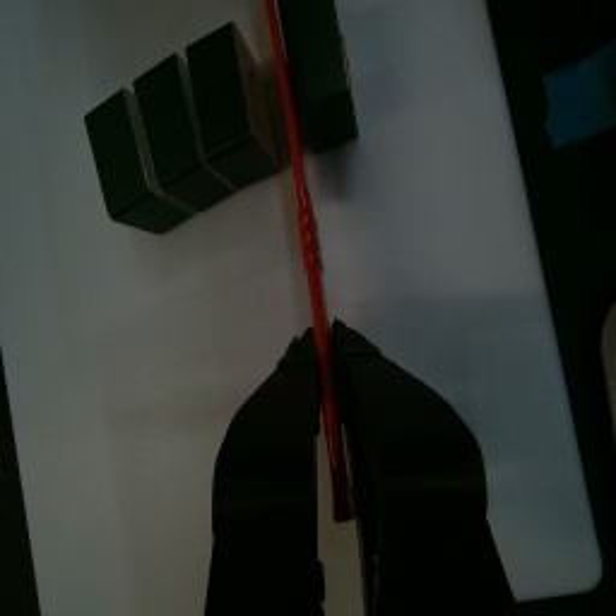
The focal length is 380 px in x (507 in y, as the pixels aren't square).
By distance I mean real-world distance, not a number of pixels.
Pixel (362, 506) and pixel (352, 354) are 1.3 in apart.
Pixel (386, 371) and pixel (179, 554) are 5.9 in apart.
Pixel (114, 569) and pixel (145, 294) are 4.4 in apart.
